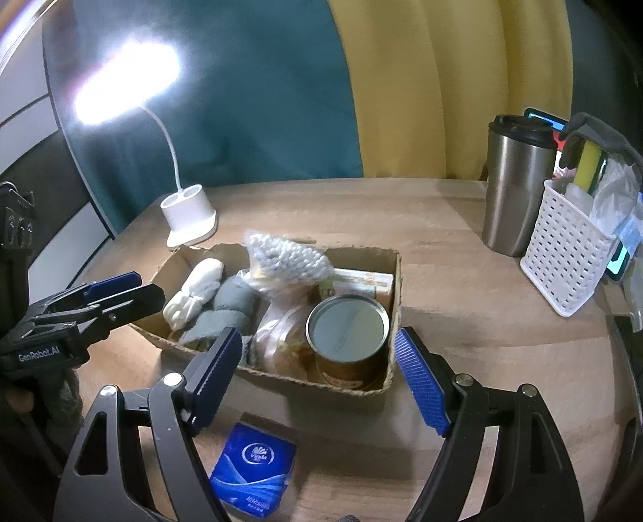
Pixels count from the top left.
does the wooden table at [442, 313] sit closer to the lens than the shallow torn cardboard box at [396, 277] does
No.
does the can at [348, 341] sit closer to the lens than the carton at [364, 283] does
Yes.
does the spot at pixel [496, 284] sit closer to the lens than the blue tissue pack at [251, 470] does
No.
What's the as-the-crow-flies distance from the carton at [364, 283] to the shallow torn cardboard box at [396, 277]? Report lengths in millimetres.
About 28 mm apart.
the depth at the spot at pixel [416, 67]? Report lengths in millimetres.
Approximately 264 mm.
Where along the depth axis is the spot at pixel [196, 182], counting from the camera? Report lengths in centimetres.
Roughly 57 cm from the viewpoint.
